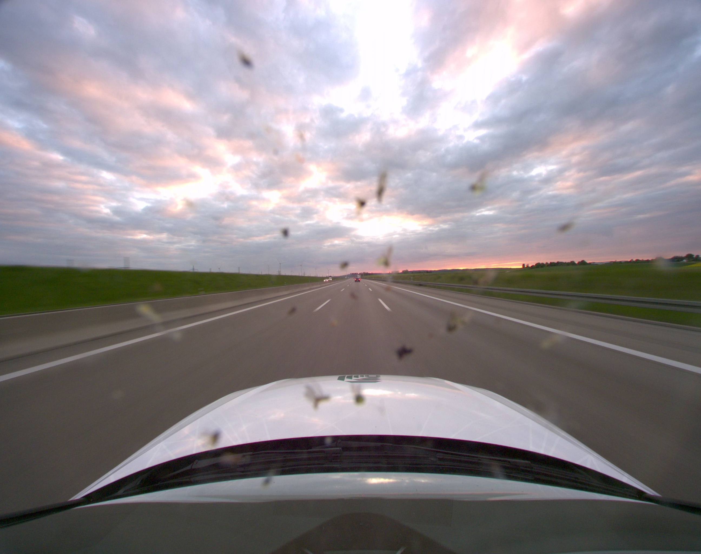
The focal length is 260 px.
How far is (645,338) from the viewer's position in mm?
5926

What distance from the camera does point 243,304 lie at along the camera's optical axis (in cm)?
1550

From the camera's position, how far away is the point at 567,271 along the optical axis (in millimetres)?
16219

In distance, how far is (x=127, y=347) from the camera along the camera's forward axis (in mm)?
5990

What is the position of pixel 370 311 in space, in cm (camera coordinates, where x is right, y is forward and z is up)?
(66, 1145, -156)

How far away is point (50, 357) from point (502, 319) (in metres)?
11.5

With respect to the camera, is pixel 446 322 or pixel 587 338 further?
pixel 446 322

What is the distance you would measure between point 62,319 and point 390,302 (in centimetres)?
1315

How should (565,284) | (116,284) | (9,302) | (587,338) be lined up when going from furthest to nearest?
(116,284) > (9,302) > (565,284) > (587,338)

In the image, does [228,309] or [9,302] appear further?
[9,302]

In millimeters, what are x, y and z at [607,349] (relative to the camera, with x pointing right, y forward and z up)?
(4963, 5169, -1432)

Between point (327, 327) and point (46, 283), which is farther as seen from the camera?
point (46, 283)

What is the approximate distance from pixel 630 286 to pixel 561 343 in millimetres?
9445

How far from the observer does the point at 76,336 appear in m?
6.40

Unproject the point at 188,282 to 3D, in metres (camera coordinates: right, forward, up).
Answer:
(-29.80, 46.83, -1.26)

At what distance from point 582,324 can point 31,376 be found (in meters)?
12.3

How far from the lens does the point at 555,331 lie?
6.87 metres

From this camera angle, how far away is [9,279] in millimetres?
23647

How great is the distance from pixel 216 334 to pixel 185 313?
431 centimetres

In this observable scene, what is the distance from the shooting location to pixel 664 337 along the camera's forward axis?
238 inches

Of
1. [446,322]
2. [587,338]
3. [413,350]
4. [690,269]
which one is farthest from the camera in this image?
[690,269]

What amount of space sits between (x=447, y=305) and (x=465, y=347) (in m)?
8.09

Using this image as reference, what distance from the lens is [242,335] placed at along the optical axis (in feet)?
23.2
